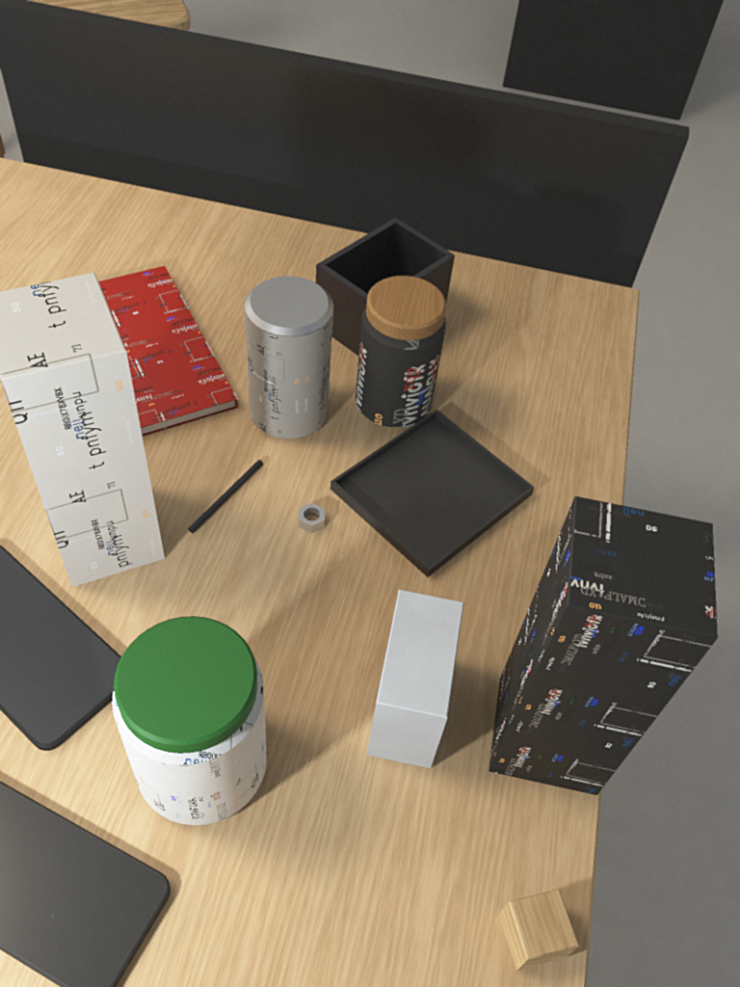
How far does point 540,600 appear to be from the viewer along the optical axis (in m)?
0.523

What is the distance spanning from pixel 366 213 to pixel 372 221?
11 millimetres

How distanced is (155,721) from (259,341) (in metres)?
0.309

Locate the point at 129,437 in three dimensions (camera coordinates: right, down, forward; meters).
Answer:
(-0.148, -0.035, 0.566)

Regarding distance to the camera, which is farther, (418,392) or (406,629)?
(418,392)

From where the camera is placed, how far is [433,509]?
722 mm

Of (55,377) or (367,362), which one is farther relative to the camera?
(367,362)

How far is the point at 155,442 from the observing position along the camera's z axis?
29.40 inches

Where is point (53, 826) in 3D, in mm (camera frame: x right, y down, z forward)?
(-189, 199, 549)

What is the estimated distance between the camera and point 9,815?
1.807ft

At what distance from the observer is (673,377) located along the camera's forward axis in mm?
1892

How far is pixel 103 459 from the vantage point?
572 millimetres

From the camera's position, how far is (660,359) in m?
1.923

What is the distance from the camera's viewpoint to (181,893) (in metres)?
0.539

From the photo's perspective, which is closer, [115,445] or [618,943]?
[115,445]

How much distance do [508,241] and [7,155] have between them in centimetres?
163.1

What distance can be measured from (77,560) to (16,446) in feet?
0.493
